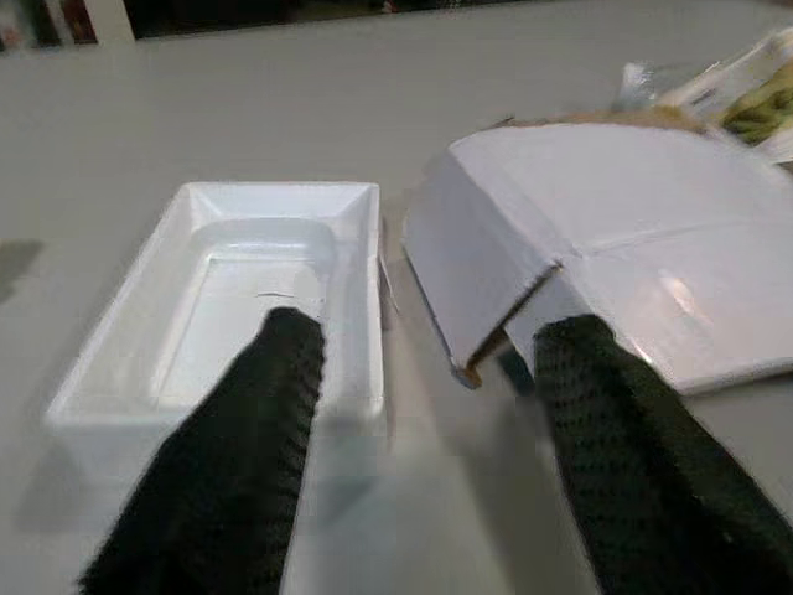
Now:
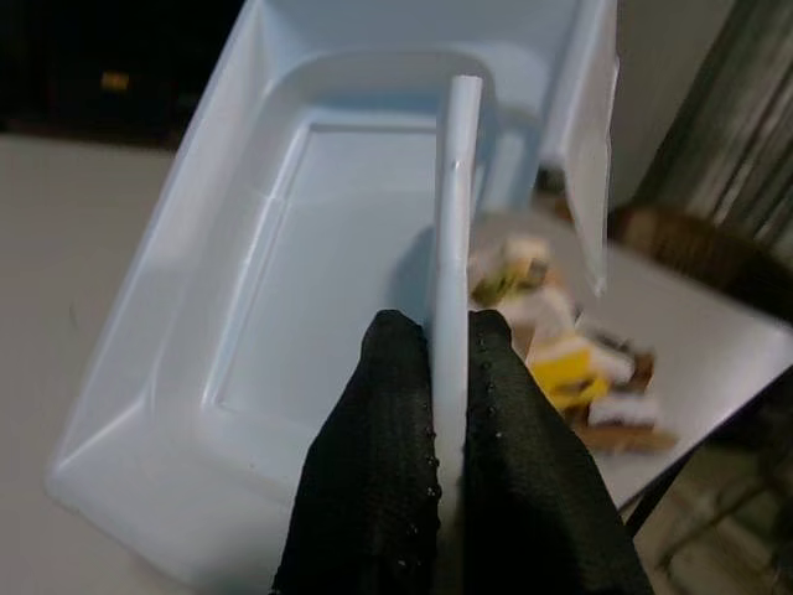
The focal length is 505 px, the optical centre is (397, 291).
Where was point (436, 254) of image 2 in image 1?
moved
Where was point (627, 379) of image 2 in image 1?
out of view
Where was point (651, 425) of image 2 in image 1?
out of view
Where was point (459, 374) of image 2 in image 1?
moved
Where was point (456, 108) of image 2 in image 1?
moved
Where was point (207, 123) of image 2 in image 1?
moved
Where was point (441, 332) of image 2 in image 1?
moved
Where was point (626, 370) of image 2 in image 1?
out of view
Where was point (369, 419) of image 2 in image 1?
on the gripper
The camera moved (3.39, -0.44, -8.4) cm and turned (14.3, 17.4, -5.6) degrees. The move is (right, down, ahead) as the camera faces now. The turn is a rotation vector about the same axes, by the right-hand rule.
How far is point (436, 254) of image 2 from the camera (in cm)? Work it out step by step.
Same point in image 1: it moved, so can't triangulate
Depth by eye ≈ 8.0 cm
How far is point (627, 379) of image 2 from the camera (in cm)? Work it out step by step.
Same point in image 1: out of view, so can't triangulate
Depth by eye ≈ 36.2 cm
